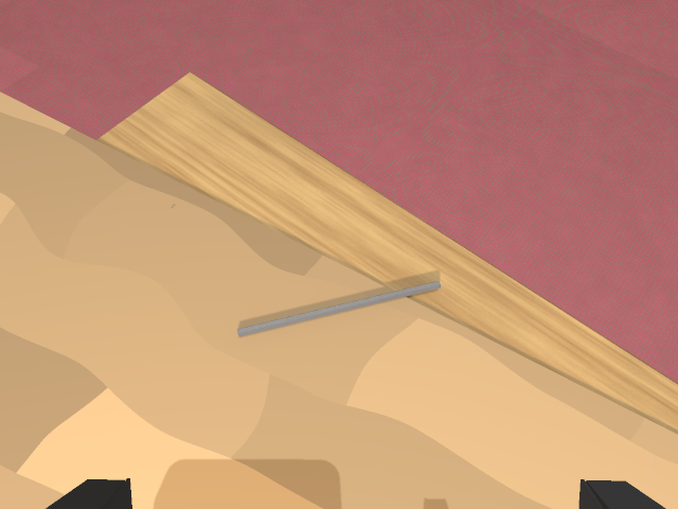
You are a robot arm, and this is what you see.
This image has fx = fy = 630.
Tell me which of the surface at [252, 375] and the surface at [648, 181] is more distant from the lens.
surface at [648, 181]
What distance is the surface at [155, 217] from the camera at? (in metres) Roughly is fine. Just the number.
0.3
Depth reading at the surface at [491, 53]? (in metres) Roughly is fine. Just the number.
1.7
